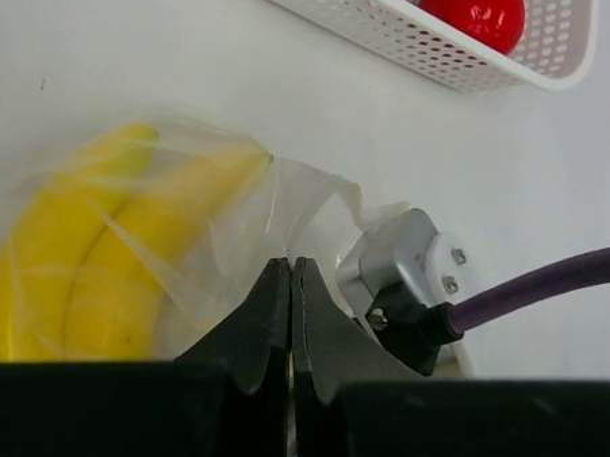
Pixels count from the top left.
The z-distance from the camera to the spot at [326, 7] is 344 millimeters.
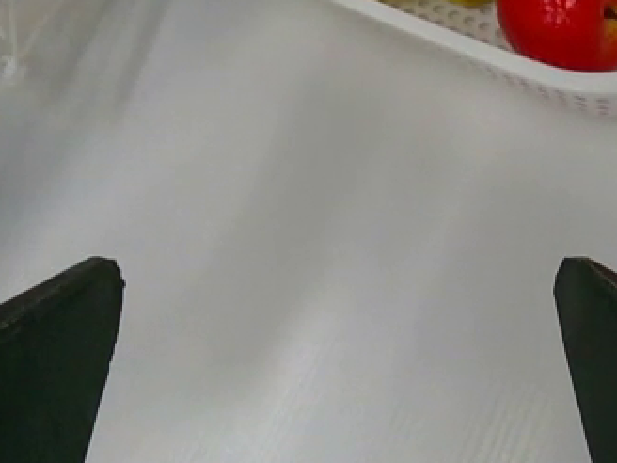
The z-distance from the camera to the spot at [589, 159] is 395 millimeters.
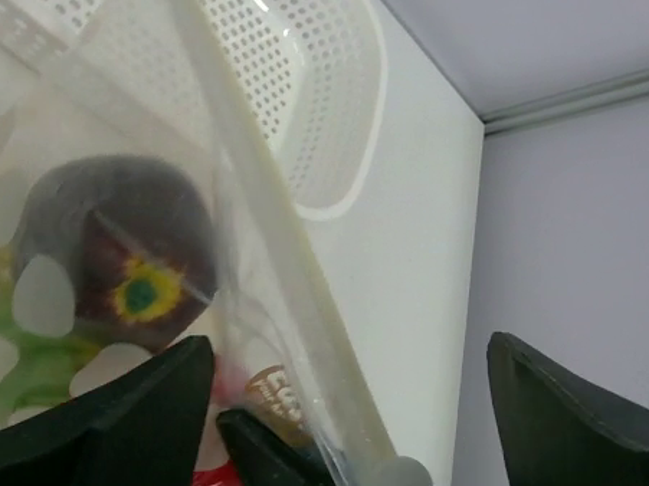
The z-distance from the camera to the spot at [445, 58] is 781 millimeters.
